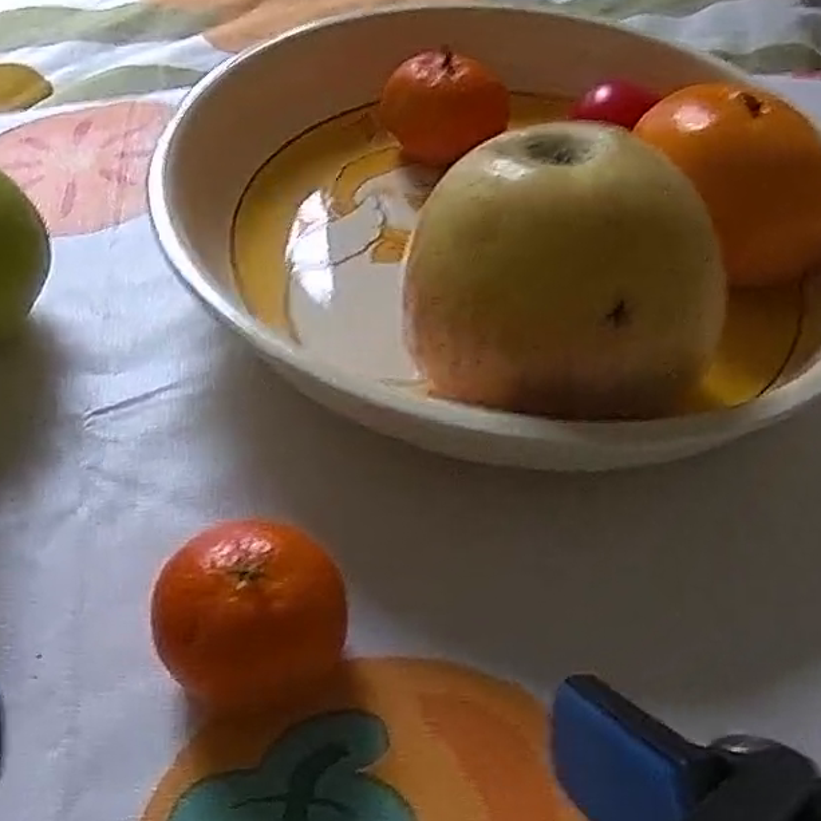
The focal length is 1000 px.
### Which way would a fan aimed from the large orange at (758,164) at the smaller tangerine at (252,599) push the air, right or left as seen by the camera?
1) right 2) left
2

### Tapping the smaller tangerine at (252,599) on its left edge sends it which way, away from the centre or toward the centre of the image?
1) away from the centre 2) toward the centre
2

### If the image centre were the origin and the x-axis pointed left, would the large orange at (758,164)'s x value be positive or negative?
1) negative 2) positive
1

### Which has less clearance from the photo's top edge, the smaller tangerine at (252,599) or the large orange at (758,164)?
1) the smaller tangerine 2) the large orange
2

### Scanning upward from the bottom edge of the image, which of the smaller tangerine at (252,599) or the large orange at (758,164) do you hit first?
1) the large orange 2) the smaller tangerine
2

